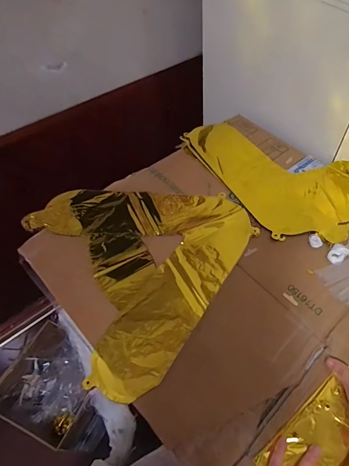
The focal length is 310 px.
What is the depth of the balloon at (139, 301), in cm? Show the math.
Edge pixels: (24, 227), (258, 229)
True size ~ 40.2 cm
Apparent size = sqrt((258 - 24)**2 + (229 - 227)**2) = 234 px
Distance from the camera = focal length * true size / apparent size = 310 * 40.2 / 234 = 53.3 cm
